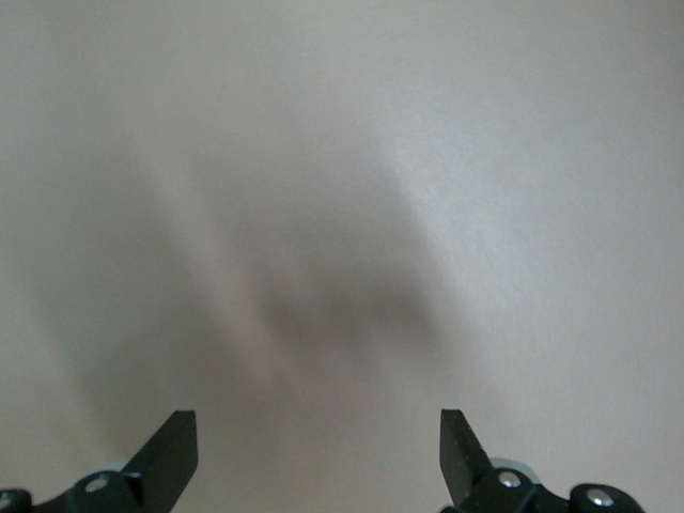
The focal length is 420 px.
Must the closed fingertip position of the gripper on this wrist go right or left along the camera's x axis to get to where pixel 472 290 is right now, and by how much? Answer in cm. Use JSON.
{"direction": "right", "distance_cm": 8.8}

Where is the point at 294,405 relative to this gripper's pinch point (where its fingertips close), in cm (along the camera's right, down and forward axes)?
(-2.4, 3.4, 11.2)

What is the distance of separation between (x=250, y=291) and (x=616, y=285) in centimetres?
22.4

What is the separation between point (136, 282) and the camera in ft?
0.929

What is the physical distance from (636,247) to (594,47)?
0.116 metres

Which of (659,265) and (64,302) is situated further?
(64,302)

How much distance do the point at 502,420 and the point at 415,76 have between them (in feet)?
0.716

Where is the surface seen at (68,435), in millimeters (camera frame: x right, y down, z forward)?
(-202, 127, 300)

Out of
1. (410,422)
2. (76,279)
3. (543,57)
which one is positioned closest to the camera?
(543,57)

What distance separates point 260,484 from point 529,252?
0.772 ft

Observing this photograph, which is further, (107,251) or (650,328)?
(107,251)

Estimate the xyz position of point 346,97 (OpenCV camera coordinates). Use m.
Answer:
(0.001, -0.100, 0.253)

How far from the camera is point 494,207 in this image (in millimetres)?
247

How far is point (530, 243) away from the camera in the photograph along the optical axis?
0.246 meters

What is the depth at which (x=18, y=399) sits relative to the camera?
0.993 ft

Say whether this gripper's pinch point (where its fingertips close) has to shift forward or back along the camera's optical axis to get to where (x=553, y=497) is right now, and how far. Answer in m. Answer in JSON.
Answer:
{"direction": "back", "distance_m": 0.061}

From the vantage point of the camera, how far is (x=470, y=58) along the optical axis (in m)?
0.241

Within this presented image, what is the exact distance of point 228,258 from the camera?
27.3cm

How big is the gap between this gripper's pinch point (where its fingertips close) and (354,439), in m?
0.122

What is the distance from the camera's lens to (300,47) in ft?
0.833

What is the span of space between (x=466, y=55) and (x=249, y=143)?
0.465 feet

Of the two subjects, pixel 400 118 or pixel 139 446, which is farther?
pixel 139 446

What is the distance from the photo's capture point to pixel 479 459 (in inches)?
4.56

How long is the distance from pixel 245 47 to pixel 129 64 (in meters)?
0.080

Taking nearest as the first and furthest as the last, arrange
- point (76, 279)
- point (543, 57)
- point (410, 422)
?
point (543, 57) < point (410, 422) < point (76, 279)

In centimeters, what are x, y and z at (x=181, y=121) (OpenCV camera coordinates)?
(-10.7, -9.1, 26.8)

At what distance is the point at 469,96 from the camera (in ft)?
0.797
